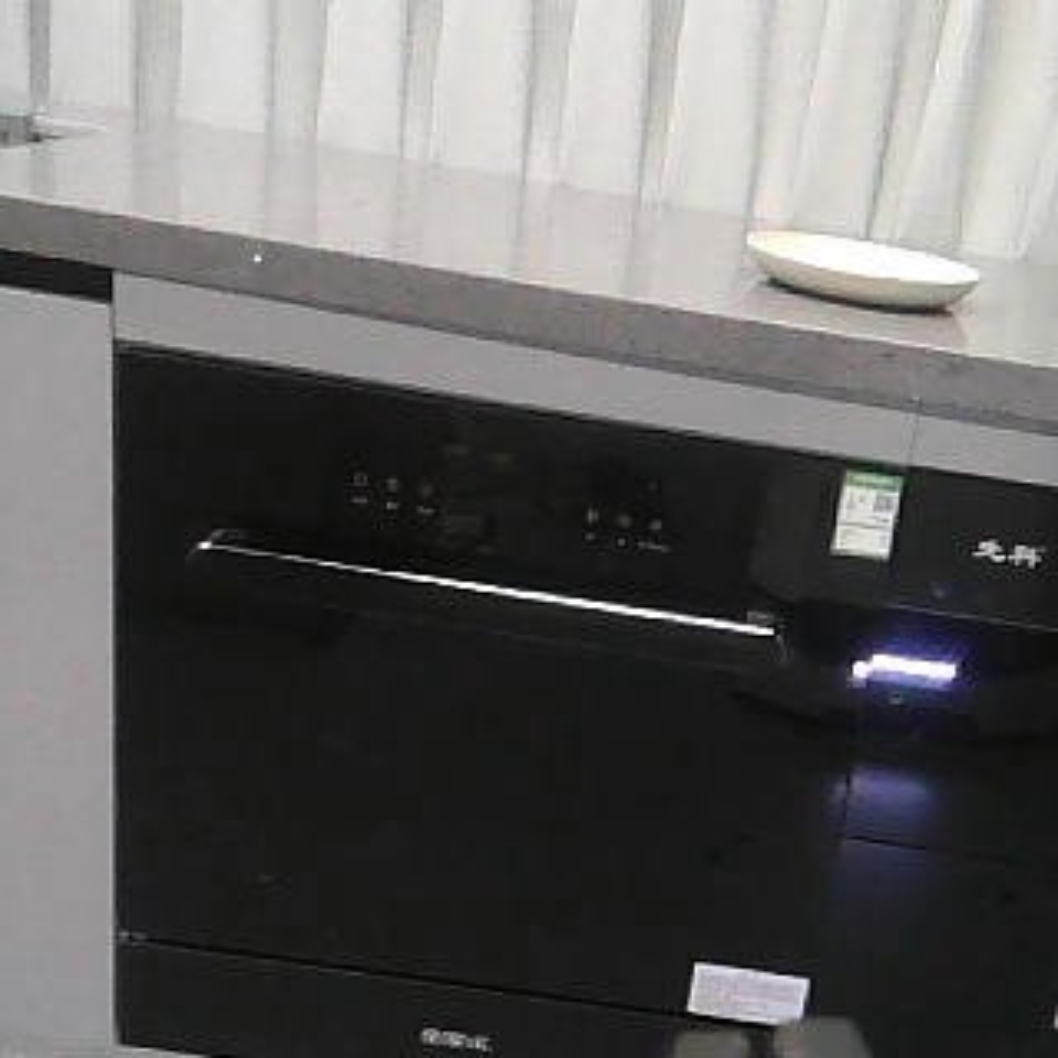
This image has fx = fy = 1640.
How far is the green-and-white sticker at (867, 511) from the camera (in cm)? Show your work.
True size ≈ 6.4 cm
Edges: (860, 558), (873, 473)
Apparent size = √((873 - 860)² + (558 - 473)²) = 86 px
Depth = focal length · true size / apparent size = 1640 · 6.4 / 86 = 122.0 cm
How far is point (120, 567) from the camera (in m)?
1.25
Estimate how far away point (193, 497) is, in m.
1.23
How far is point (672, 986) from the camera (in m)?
1.39
